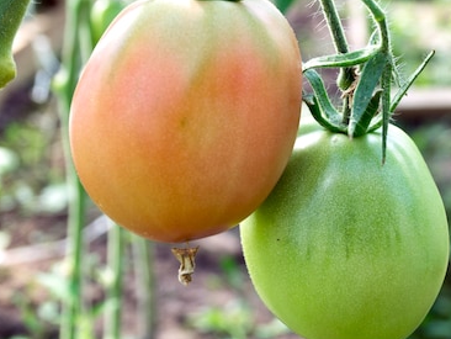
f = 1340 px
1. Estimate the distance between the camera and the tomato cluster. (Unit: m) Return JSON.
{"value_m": 0.351}
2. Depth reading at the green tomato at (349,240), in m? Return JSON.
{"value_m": 0.373}
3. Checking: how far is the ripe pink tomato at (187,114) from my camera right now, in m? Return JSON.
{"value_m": 0.343}
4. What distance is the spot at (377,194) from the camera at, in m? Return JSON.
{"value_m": 0.377}
